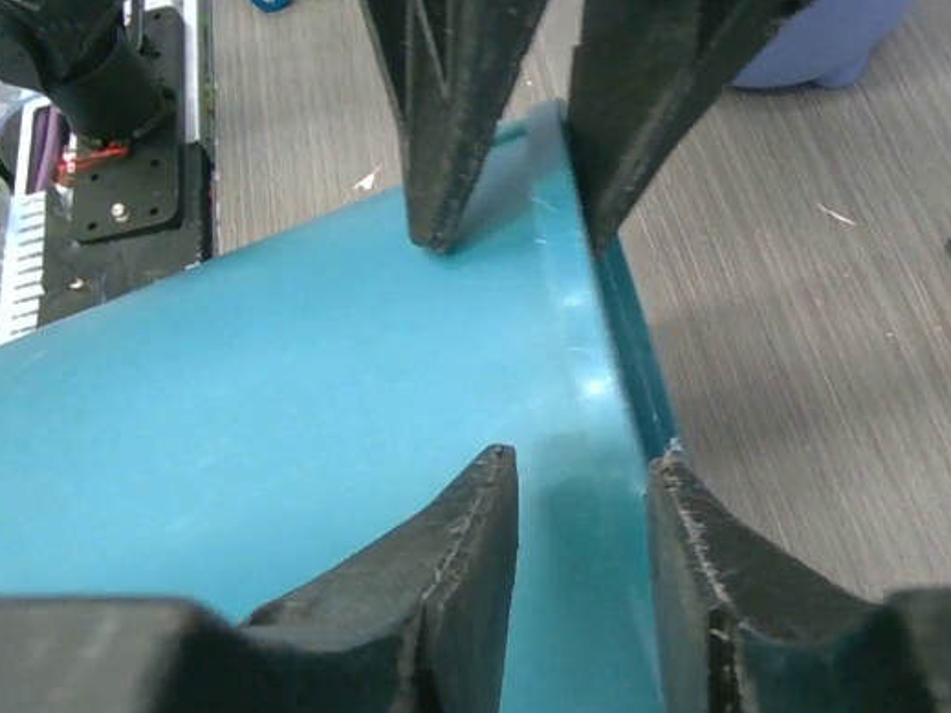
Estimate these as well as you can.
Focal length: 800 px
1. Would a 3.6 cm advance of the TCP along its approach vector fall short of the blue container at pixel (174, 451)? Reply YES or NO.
NO
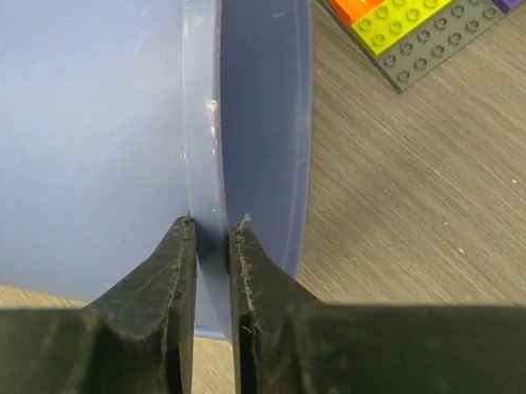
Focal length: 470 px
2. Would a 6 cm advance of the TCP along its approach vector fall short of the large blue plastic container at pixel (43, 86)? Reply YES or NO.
NO
